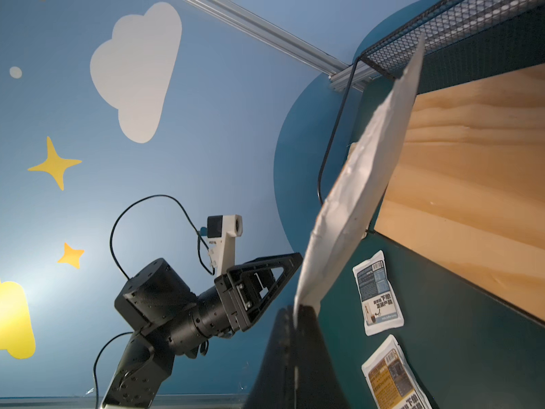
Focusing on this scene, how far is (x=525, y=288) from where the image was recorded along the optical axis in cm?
13.2

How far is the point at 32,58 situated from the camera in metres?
0.48

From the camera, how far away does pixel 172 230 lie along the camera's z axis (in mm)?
619

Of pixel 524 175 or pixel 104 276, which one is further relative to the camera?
pixel 104 276

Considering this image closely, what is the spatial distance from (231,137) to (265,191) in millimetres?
168

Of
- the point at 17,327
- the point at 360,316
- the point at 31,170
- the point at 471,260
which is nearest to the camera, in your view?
the point at 471,260

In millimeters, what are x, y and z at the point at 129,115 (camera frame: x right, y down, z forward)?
(-333, -196, 548)

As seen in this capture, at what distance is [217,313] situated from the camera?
30.4cm

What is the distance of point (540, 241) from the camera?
0.13 metres

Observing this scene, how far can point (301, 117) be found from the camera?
2.104 ft

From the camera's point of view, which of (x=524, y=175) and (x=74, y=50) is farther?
(x=74, y=50)

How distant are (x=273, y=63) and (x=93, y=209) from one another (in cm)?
55.6

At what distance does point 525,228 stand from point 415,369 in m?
0.30

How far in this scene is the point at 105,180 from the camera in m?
0.56

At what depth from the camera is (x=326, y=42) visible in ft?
1.81

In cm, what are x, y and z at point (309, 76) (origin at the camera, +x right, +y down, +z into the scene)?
(10.6, -33.6, 62.4)

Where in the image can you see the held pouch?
(358, 184)

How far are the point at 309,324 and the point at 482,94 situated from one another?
0.21 metres
